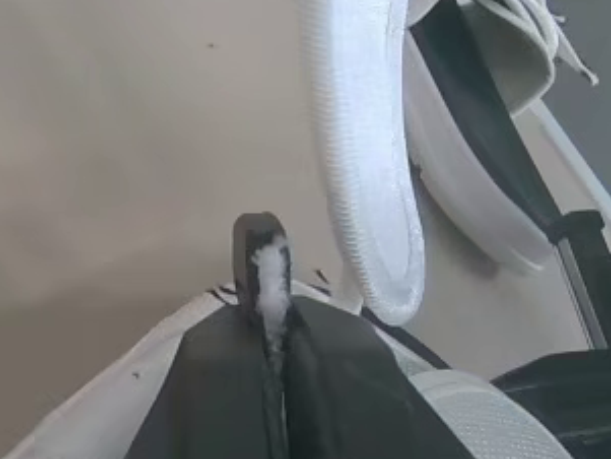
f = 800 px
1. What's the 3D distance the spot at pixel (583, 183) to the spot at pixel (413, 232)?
Best guess: 23.4 in.
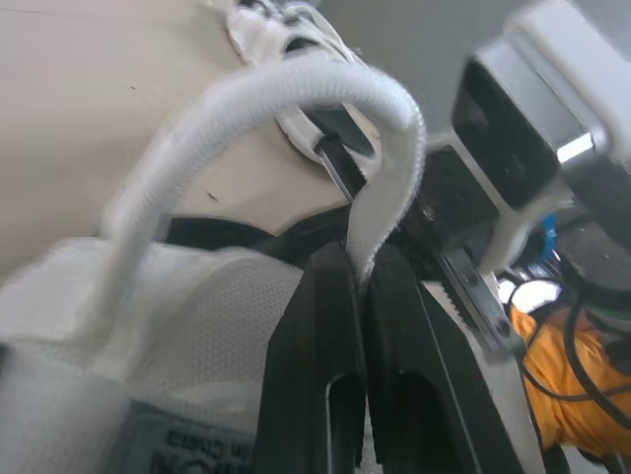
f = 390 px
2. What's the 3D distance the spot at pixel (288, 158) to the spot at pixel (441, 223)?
Best guess: 7.2 in.
